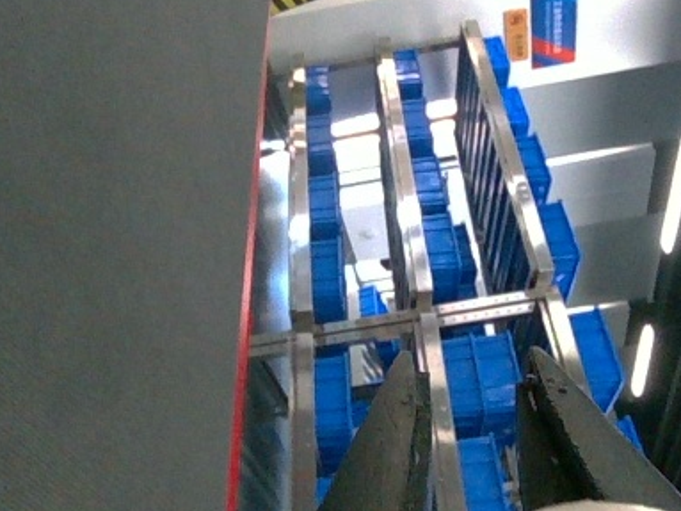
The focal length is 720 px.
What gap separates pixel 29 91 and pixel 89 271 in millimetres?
105

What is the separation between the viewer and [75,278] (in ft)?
1.317

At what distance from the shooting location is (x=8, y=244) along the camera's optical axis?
343 millimetres

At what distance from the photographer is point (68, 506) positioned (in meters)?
0.363

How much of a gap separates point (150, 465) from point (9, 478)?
0.148 metres

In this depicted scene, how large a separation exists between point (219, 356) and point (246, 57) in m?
0.448

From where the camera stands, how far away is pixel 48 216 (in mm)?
383

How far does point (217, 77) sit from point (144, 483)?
456mm

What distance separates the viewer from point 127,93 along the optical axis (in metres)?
0.513

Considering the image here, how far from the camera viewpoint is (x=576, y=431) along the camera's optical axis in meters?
0.078

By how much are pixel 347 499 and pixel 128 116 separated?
480 millimetres

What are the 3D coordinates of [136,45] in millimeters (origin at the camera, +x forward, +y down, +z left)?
(543, -160, 154)

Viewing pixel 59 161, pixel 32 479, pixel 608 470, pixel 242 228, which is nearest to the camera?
pixel 608 470

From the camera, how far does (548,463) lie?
0.266ft

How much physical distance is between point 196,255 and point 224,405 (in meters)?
0.131

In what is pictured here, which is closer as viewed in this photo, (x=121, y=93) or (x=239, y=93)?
(x=121, y=93)

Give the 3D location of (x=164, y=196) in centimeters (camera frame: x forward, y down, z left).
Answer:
(55.8, -4.7, 13.4)

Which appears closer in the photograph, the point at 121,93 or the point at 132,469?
the point at 132,469

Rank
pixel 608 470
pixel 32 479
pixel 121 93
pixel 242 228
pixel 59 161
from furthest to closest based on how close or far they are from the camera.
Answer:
pixel 242 228, pixel 121 93, pixel 59 161, pixel 32 479, pixel 608 470

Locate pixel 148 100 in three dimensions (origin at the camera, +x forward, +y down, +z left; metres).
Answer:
(0.552, -0.120, 0.146)

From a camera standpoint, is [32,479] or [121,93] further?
[121,93]

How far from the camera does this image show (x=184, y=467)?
0.515 metres

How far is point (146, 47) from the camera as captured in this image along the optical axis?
0.569 m
